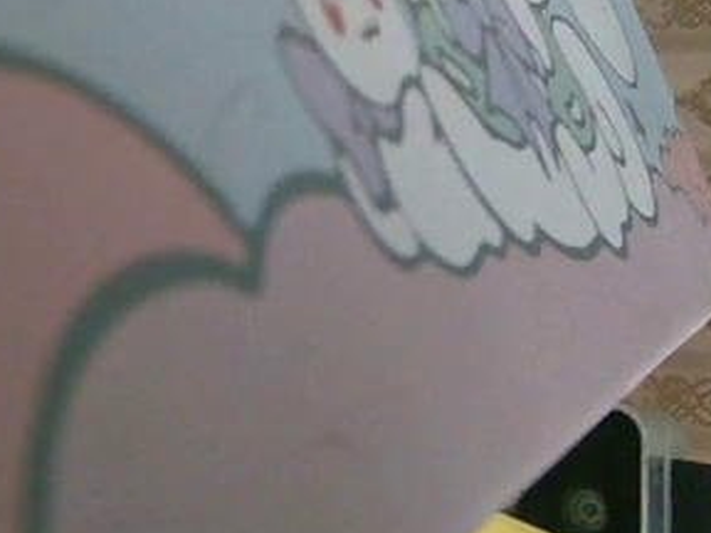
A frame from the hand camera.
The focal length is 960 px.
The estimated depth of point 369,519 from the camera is 7 centimeters.
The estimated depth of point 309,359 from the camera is 7 centimeters.
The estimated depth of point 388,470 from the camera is 7 centimeters.
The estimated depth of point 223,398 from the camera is 6 centimeters.
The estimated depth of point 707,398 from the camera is 71 centimeters.
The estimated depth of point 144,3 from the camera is 6 centimeters.
